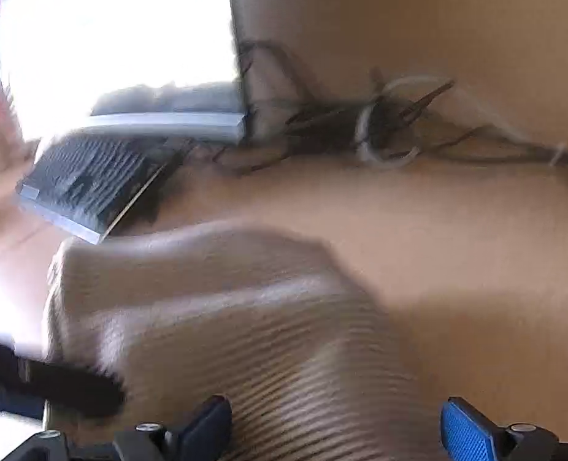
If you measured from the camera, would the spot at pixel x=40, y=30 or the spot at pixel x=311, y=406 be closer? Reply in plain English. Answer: The spot at pixel x=311, y=406 is nearer the lens.
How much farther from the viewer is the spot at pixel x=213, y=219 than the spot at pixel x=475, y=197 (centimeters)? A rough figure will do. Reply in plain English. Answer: That's about 8 centimeters.
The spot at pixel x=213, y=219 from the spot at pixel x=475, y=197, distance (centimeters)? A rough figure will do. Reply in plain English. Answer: I get 24 centimeters.
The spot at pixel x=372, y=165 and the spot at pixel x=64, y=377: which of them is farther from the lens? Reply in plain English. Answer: The spot at pixel x=372, y=165 lies farther out.
